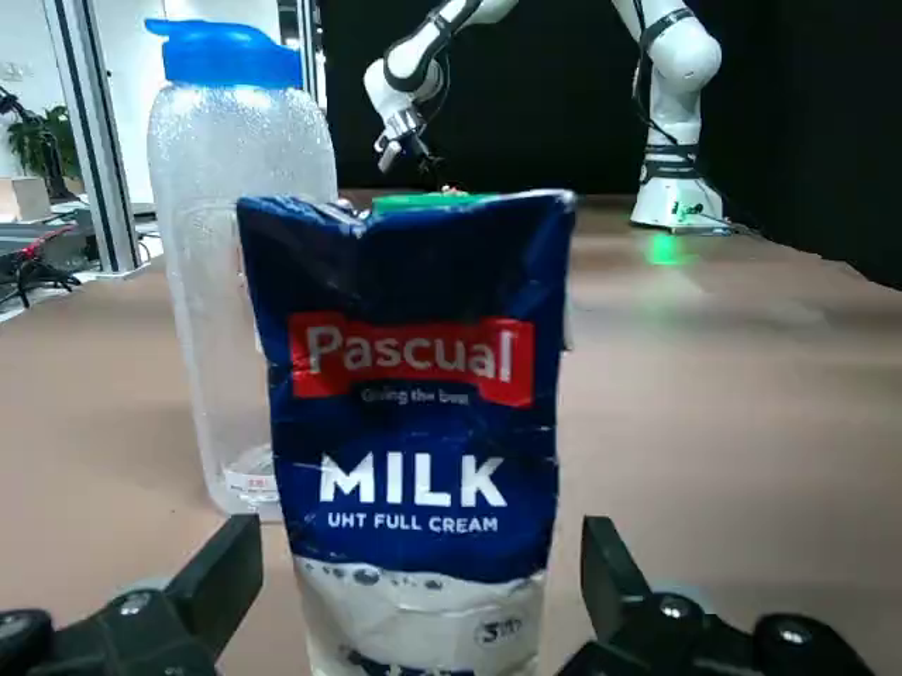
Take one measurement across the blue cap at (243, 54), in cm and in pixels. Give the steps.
Actual span ≈ 5.9 cm
Endpoints: (162, 51), (300, 57)
Apparent span = √((300 − 162)² + (57 − 51)²) = 138 px
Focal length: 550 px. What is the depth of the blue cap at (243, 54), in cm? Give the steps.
Distance = focal length × actual span ÷ apparent span = 550 × 5.9 ÷ 138 = 23.5 cm
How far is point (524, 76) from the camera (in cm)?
173.2
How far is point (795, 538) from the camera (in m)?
0.306
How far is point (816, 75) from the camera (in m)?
1.023
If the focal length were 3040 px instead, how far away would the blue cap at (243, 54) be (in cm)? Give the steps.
Distance = focal length × actual span ÷ apparent span = 3040 × 5.9 ÷ 138 = 130.0 cm
